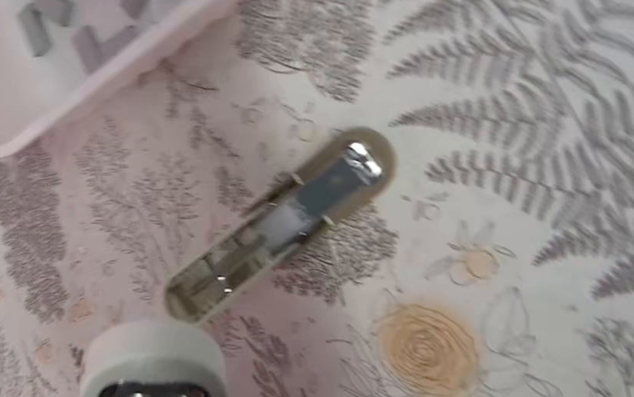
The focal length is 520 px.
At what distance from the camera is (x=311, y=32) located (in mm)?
224

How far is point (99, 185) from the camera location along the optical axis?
0.941 feet

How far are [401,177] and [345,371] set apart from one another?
0.09m

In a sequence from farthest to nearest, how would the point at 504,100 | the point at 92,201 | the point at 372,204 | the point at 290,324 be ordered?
the point at 92,201 > the point at 290,324 > the point at 372,204 > the point at 504,100

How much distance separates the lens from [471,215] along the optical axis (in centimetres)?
22.5

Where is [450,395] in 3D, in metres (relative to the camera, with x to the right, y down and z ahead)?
(0.049, 0.074, 0.248)

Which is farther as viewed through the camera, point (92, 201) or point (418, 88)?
point (92, 201)

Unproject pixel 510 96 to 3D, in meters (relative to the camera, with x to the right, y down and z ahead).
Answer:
(0.064, -0.035, 0.210)

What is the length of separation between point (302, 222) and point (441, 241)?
5.3 cm

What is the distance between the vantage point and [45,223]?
311 millimetres

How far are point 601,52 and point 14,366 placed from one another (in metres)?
0.39

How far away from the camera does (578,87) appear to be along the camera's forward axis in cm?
20.4

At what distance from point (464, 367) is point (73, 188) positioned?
21.9 cm

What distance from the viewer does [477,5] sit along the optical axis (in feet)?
0.67

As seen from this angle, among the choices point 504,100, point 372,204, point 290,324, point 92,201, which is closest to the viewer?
point 504,100

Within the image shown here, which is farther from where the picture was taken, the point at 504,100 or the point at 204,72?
the point at 204,72

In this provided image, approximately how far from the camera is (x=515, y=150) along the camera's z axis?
0.704 feet

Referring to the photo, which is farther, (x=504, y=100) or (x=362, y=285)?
(x=362, y=285)

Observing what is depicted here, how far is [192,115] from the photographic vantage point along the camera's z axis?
253mm

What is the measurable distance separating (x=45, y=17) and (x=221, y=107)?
124 millimetres

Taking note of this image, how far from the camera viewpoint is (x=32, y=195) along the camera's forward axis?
12.17 inches

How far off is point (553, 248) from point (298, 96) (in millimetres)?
105

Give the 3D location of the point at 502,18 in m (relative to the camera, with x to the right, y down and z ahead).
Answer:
(0.061, -0.060, 0.204)
